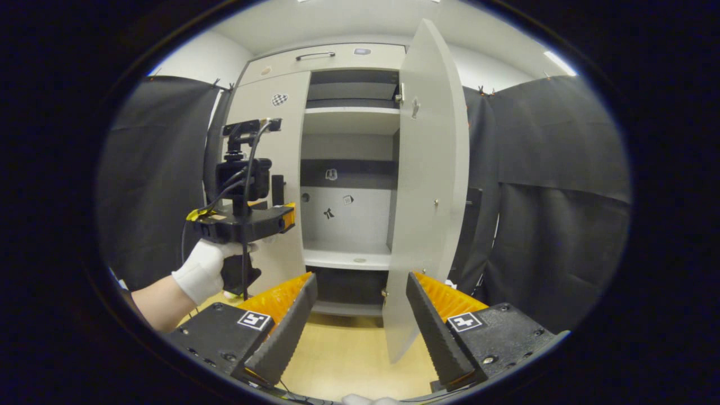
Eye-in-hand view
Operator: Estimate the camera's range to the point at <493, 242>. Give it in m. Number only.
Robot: 0.895
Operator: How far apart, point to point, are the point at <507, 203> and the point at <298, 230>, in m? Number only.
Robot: 1.040
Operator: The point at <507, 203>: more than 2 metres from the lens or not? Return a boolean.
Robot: False
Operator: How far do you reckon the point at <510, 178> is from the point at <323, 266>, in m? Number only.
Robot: 1.025
